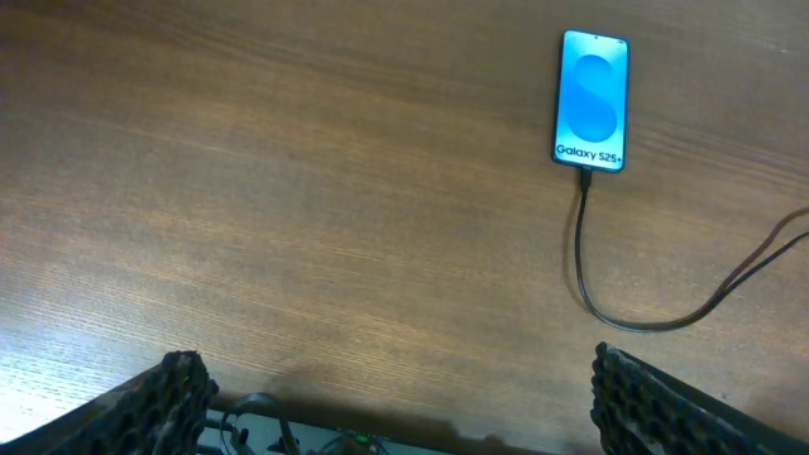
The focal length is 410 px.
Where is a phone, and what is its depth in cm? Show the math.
Location: (594, 62)
Edges: (558, 98), (626, 104)
Apparent span = √((626 − 558)² + (104 − 98)²) = 68 px
Actual span ≈ 7.3 cm
Depth = focal length × actual span ÷ apparent span = 410 × 7.3 ÷ 68 = 44.0 cm
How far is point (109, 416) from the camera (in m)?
0.065
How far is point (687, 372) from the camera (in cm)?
38.6
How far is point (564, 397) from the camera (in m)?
0.371
